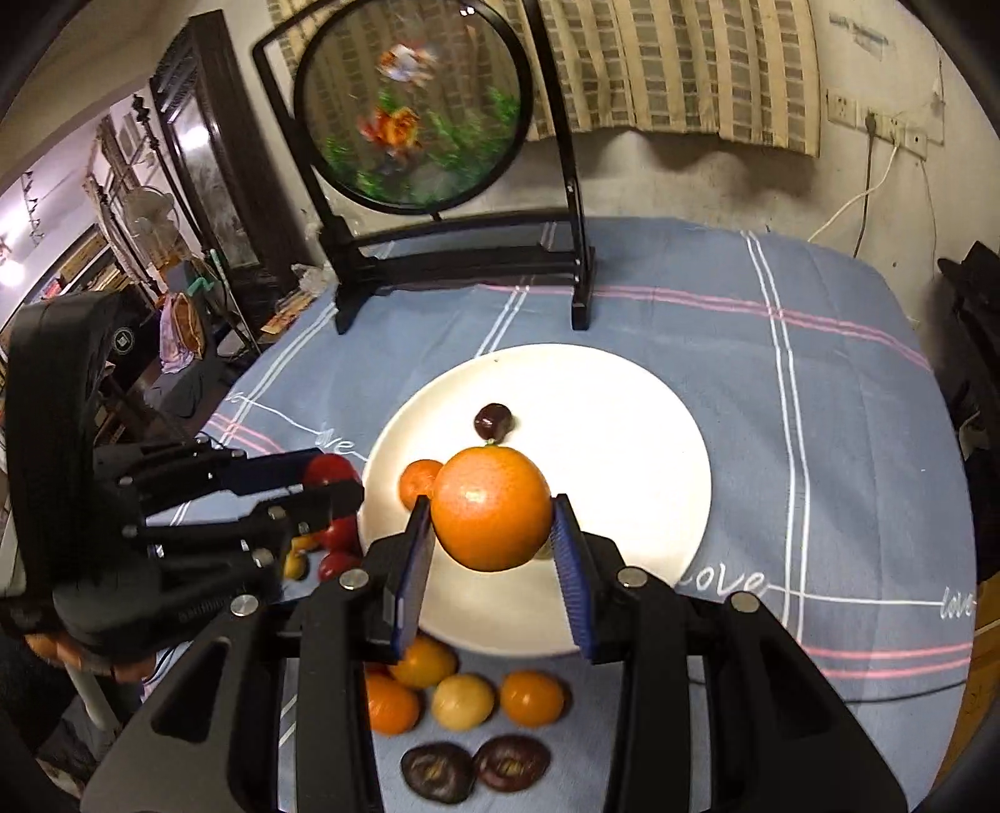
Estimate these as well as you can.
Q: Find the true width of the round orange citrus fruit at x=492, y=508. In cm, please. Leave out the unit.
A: 3.5
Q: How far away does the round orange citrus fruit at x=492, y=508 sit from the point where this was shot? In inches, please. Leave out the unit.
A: 4.0
